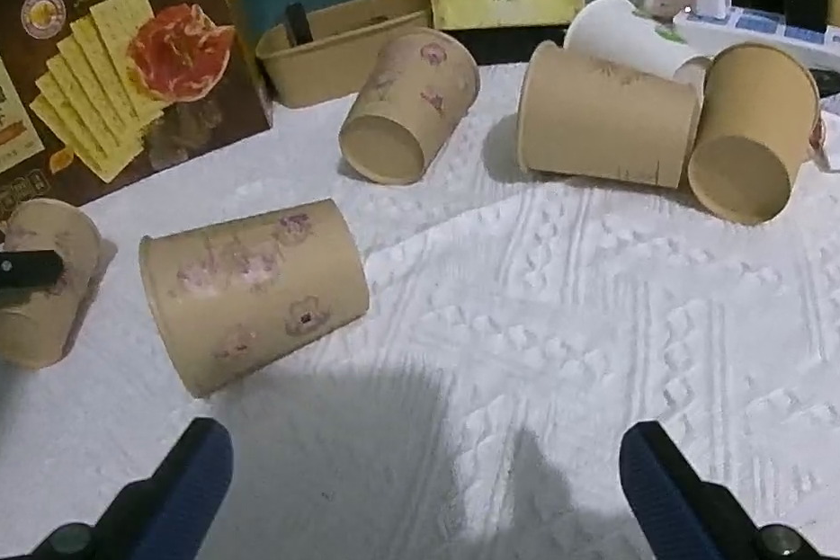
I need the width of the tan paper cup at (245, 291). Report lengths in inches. The tan paper cup at (245, 291): about 2.3 in.
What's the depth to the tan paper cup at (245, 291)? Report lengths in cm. It's 20.0 cm away.
